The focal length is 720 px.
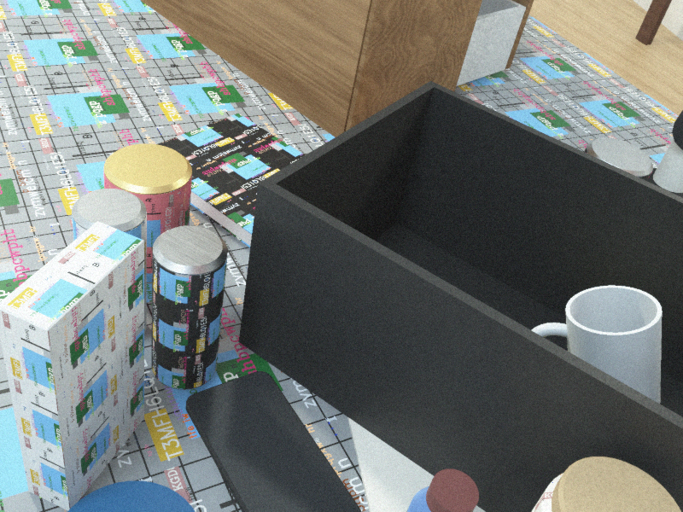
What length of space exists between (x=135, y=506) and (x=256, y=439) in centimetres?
9.9

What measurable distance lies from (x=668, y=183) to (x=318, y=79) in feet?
1.49

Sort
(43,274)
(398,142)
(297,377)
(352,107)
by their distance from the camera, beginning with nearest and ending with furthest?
(43,274) < (297,377) < (398,142) < (352,107)

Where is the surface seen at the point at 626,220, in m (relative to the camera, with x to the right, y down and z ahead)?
(0.254, -0.032, 0.643)

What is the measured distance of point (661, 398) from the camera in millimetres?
664

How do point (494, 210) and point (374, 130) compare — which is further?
point (494, 210)

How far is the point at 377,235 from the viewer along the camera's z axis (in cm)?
76.9

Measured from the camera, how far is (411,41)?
0.89 meters

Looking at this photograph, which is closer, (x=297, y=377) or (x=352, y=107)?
(x=297, y=377)

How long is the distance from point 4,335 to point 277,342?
0.797 ft

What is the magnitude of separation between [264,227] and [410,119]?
0.22 meters

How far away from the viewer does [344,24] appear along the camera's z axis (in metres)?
0.84

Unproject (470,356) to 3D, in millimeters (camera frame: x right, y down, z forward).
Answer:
(86, 67, 481)

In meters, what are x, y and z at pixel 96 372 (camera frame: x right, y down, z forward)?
(-0.152, 0.073, 0.450)

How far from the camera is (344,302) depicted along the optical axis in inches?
20.79

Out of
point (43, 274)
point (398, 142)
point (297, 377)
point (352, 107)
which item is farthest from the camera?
point (352, 107)

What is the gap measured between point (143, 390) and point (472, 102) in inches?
15.47

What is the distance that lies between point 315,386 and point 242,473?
0.326ft

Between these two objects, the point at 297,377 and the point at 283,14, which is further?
the point at 283,14

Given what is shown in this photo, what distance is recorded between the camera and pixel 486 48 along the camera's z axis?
1.07 meters

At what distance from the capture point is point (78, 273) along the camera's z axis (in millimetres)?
411

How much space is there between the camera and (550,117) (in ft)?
3.54

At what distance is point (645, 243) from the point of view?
2.108ft
